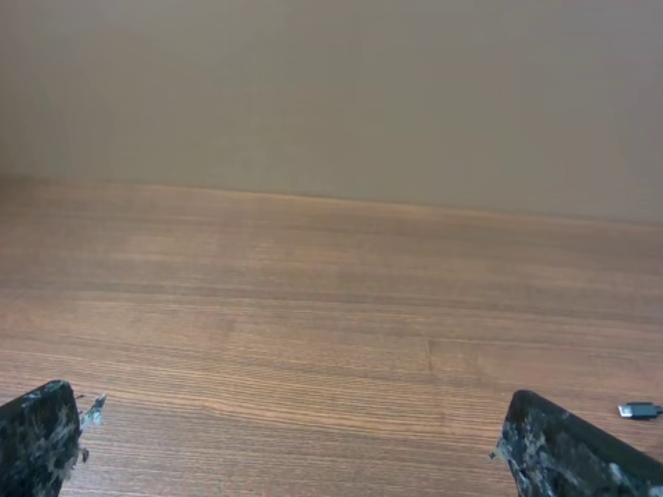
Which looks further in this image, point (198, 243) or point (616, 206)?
point (616, 206)

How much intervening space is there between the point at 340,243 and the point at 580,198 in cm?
34.6

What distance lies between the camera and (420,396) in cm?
32.8

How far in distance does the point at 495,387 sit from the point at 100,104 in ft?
1.871

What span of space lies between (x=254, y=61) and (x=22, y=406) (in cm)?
53.8

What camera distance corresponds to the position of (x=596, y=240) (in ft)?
1.892

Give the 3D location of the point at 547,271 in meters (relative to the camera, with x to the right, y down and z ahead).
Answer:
(0.233, 0.025, 0.502)

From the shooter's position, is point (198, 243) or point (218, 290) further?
point (198, 243)

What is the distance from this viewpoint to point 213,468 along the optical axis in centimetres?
26.2

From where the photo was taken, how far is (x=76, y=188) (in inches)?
23.28

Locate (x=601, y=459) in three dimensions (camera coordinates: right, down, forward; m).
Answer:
(0.041, 0.032, 0.070)

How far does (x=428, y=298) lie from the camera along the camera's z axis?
43.8 cm

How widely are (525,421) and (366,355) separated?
10.86 inches

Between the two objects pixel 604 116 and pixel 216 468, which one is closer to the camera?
pixel 216 468

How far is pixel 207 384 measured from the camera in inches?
12.51

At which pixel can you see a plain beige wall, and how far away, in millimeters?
(337, 83), 556 millimeters

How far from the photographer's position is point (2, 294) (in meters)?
0.381

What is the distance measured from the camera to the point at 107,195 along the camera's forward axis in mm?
581
